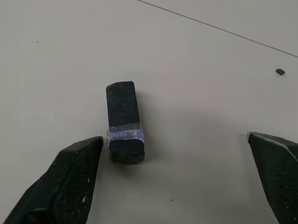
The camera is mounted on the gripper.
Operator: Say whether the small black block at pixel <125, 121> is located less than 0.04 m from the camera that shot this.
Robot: no
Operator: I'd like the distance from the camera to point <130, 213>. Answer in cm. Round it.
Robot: Approximately 9 cm.
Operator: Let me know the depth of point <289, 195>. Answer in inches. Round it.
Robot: The camera is 3 in from point <289, 195>.
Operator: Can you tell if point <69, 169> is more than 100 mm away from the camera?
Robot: no
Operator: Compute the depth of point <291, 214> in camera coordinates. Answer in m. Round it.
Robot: Somewhere near 0.07 m.
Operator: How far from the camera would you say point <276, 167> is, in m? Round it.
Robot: About 0.08 m.
